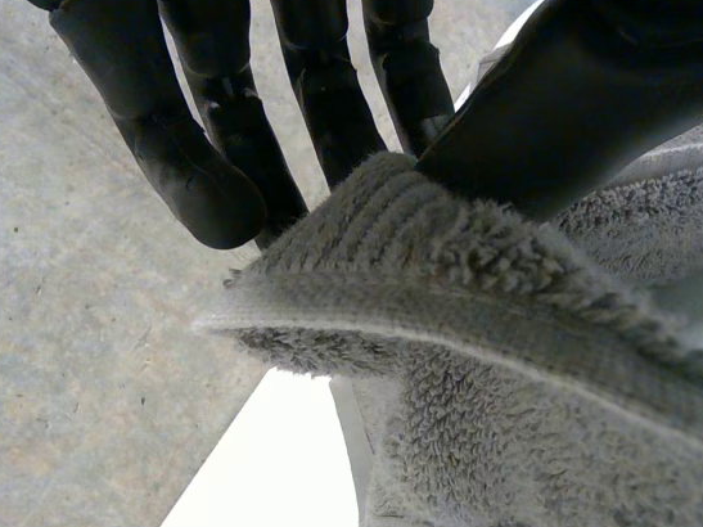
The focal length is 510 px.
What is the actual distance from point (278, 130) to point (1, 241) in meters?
0.343

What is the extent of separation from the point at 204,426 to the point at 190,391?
0.044m

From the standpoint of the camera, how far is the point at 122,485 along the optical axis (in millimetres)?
560

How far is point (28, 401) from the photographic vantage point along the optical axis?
0.536 meters

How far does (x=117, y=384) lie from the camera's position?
571 millimetres

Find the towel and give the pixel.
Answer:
(501, 336)

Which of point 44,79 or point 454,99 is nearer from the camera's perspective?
point 44,79

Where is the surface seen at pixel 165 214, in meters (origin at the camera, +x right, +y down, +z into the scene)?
(-0.223, -0.059, 0.614)

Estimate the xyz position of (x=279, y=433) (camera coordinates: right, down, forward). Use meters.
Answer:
(-0.068, 0.162, 0.482)

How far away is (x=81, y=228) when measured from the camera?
576mm

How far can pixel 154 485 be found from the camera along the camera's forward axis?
573mm

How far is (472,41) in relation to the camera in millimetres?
854

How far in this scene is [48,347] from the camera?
0.549m

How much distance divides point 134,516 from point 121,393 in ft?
0.439

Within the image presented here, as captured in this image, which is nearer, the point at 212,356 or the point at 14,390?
the point at 14,390

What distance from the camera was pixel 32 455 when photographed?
0.531m

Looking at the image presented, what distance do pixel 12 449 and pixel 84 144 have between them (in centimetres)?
33.4
